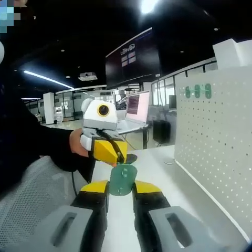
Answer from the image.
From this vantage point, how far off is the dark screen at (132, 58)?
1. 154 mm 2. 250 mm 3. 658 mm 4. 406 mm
3. 658 mm
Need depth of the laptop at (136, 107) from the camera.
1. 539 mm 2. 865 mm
2. 865 mm
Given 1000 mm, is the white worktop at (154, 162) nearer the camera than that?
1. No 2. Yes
2. Yes
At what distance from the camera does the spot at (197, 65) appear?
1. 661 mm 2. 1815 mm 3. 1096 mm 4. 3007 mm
4. 3007 mm
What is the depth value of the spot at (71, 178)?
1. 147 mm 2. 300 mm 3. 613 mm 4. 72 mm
2. 300 mm
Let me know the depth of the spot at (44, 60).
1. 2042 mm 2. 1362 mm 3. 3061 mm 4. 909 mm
1. 2042 mm
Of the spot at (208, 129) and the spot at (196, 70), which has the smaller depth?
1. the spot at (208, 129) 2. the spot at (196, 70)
1. the spot at (208, 129)
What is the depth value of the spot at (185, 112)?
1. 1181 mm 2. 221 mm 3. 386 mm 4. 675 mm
3. 386 mm
